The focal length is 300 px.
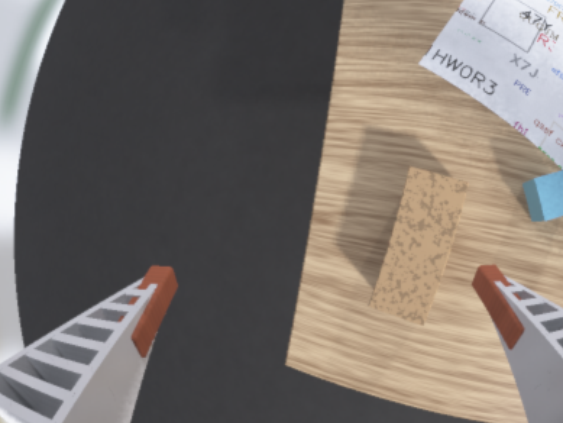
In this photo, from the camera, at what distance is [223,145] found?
112.9cm

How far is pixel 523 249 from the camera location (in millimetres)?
160

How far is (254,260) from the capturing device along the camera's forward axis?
3.435 feet

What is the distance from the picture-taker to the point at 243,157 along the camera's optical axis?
3.549ft

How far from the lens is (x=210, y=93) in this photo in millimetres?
1177

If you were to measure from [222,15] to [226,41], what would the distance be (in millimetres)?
180

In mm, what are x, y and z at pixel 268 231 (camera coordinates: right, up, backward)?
(-44, -66, -1023)

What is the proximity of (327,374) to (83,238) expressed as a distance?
78.34 inches

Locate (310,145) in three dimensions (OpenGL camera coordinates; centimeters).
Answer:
(9.3, 21.4, -96.1)

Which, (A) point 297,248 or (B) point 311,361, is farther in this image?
(A) point 297,248

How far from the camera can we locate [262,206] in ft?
3.402

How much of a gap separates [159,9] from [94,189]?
1.163 m

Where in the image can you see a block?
(550, 196)

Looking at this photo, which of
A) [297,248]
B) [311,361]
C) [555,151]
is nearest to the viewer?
[555,151]

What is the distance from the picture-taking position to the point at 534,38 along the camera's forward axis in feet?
0.493

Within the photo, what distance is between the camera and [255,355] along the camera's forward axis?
1.035 metres

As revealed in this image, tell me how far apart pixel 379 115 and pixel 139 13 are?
6.825 feet

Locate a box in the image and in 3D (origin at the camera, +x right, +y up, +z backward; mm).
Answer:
(418, 245), at (82, -19, -165)
